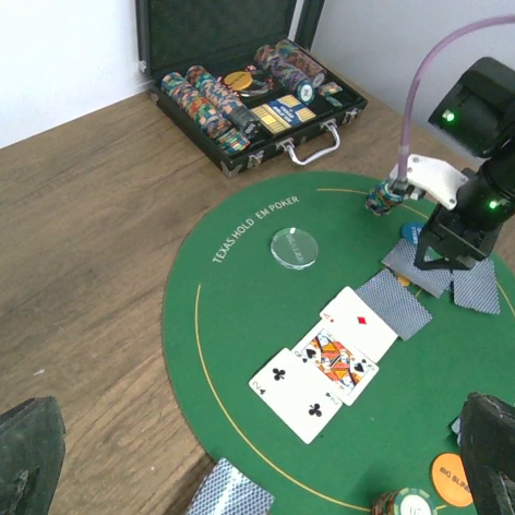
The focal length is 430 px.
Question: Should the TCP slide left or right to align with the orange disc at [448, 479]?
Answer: right

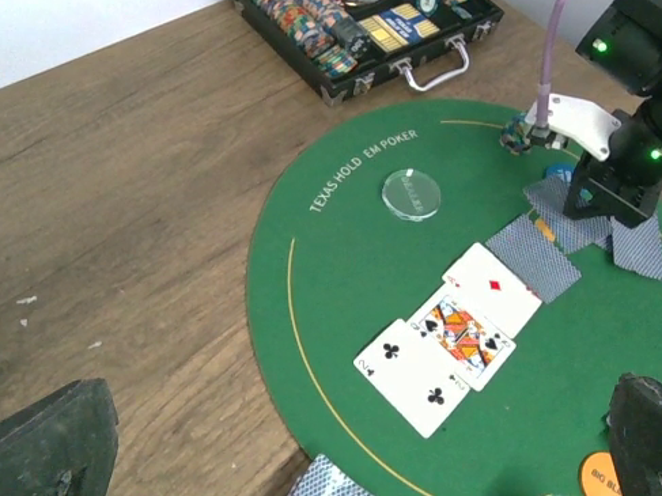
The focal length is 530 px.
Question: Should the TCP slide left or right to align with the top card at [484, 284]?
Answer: right

